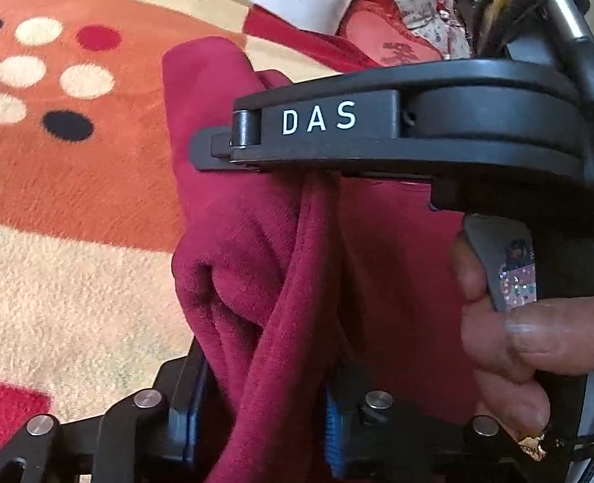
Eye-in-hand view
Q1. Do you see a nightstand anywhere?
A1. No

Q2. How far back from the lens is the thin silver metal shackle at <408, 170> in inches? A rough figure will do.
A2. No thin silver metal shackle in view, so I can't say.

